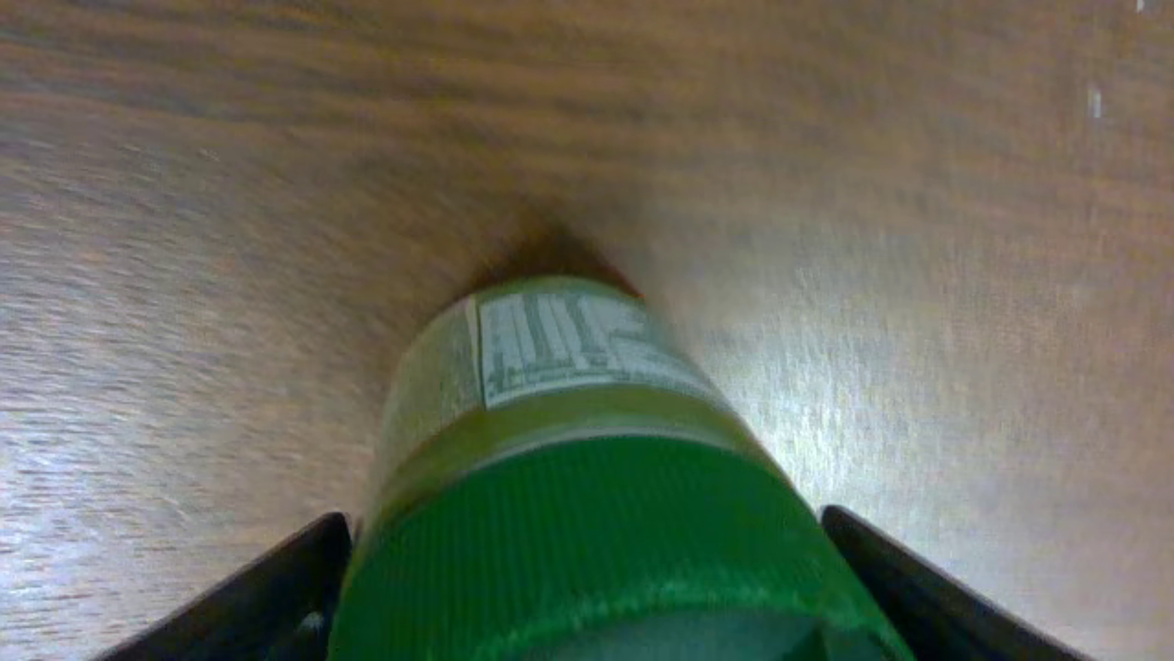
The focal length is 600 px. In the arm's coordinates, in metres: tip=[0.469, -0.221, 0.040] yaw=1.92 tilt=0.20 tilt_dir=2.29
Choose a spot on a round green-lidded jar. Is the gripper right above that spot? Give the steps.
Round green-lidded jar: pixel (593, 531)
Where the gripper would land: (546, 405)
Gap right in the picture ~ -0.004 m
Gap up in the picture ~ 0.028 m (as if seen from straight overhead; perspective puts the point's pixel below the landing spot)
Picture right, in the arm's axes = (cos(yaw), sin(yaw)) = (cos(1.92), sin(1.92)) = (-0.342, 0.940)
Picture up, in the arm's axes = (-sin(yaw), cos(yaw)) = (-0.940, -0.342)
Move = gap right * picture right + gap up * picture up = -0.004 * (-0.342, 0.940) + 0.028 * (-0.940, -0.342) = (-0.025, -0.013) m
Goal = tip + move = (0.469, -0.221) + (-0.025, -0.013) = (0.444, -0.234) m
Distance to move = sqrt((-0.025)**2 + (-0.013)**2) = 0.028 m
Lined up (within 0.02 m)? 0.028 >= 0.02, so no
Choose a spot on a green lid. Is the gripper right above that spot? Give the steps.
Green lid: pixel (626, 548)
Where the gripper would land: (546, 405)
Gap right in the picture ~ -0.002 m
Gap up in the picture ~ 0.027 m (as if seen from straight overhead; perspective puts the point's pixel below the landing spot)
Picture right, in the arm's axes = (cos(yaw), sin(yaw)) = (cos(1.92), sin(1.92)) = (-0.342, 0.940)
Picture up, in the arm's axes = (-sin(yaw), cos(yaw)) = (-0.940, -0.342)
Move = gap right * picture right + gap up * picture up = -0.002 * (-0.342, 0.940) + 0.027 * (-0.940, -0.342) = (-0.025, -0.011) m
Goal = tip + move = (0.469, -0.221) + (-0.025, -0.011) = (0.444, -0.232) m
Distance to move = sqrt((-0.025)**2 + (-0.011)**2) = 0.027 m
Lined up (within 0.02 m)? 0.027 >= 0.02, so no
